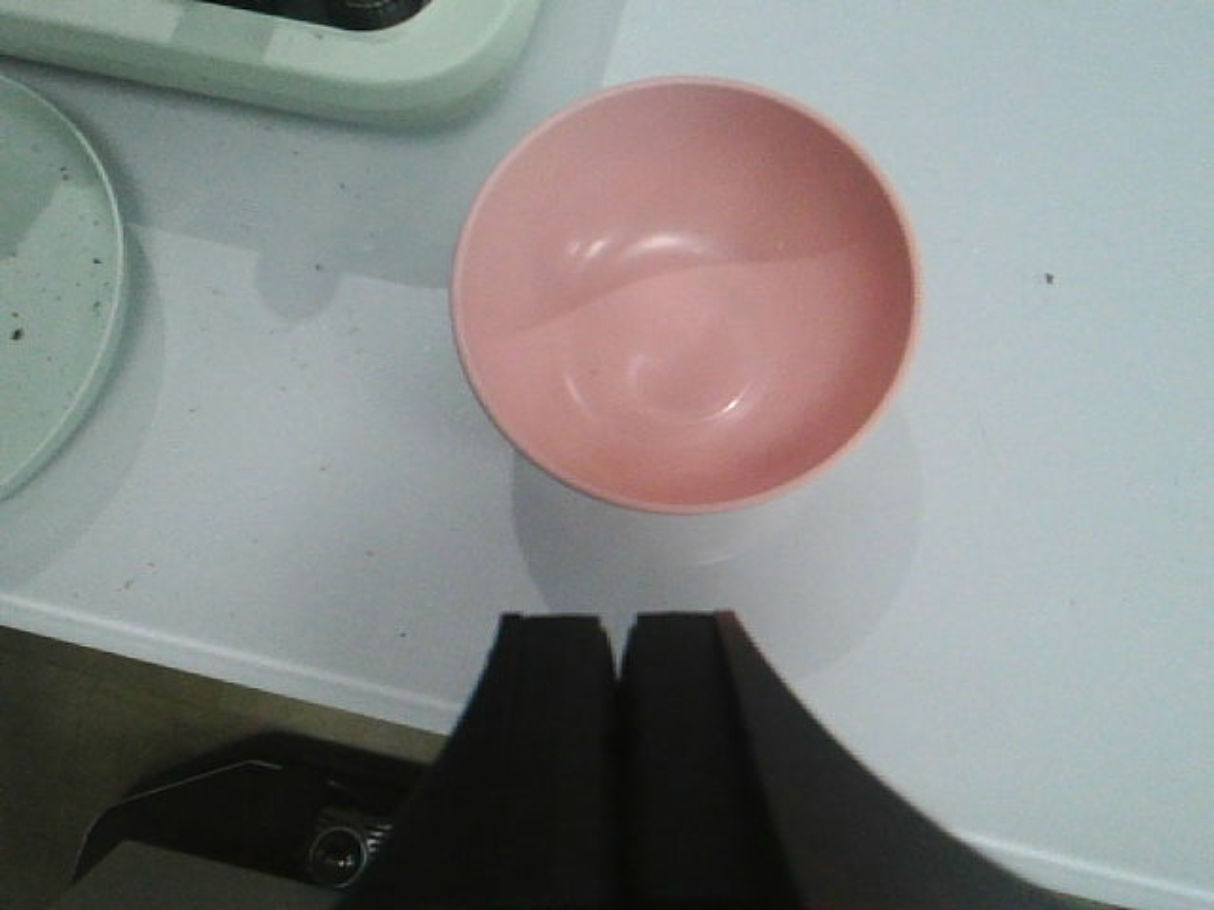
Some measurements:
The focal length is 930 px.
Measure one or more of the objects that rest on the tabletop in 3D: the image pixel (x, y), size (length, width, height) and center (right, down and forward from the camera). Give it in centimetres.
pink bowl: [676, 294], [13.2, 12.8, 5.6], [2.4, -4.4, 29.8] cm

